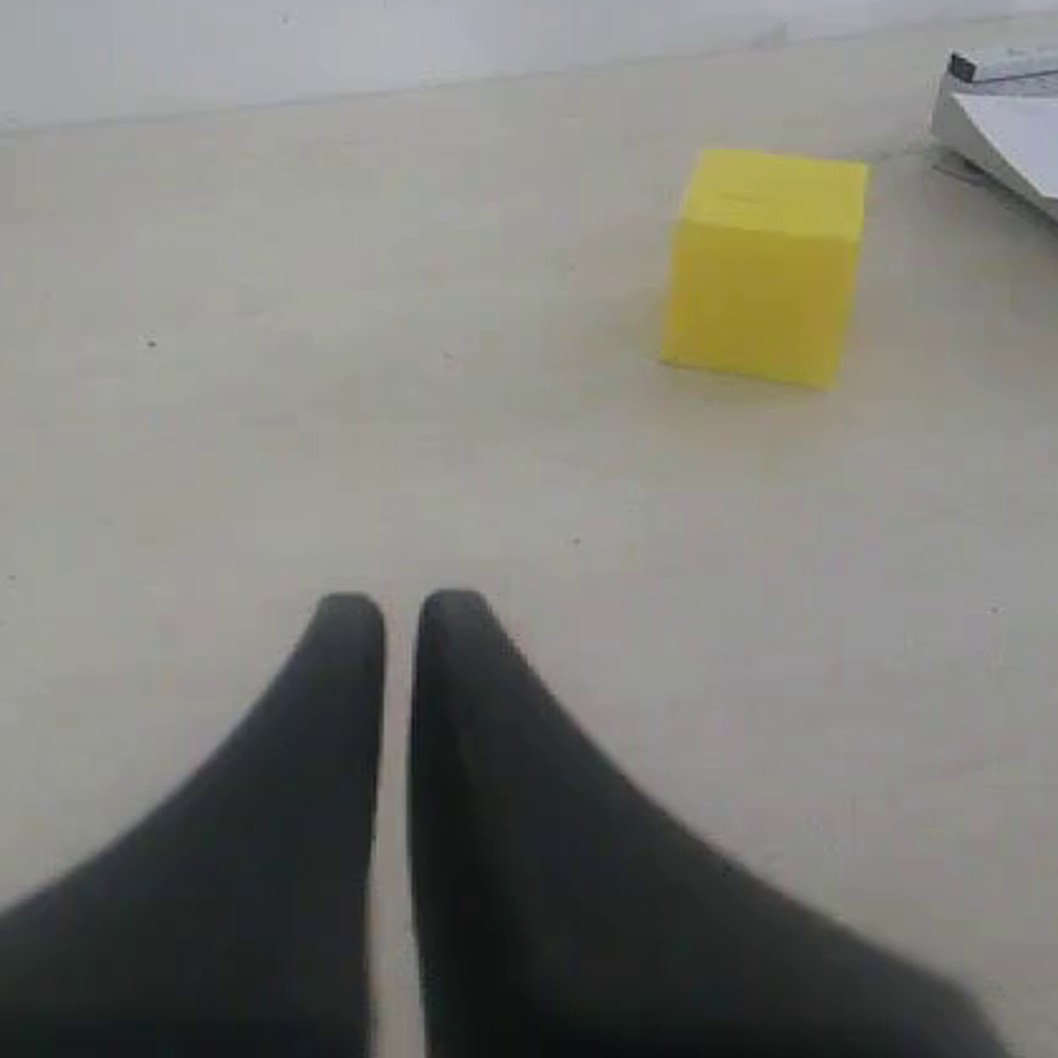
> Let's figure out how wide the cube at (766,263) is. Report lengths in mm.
60
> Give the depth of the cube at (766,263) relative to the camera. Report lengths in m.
0.412
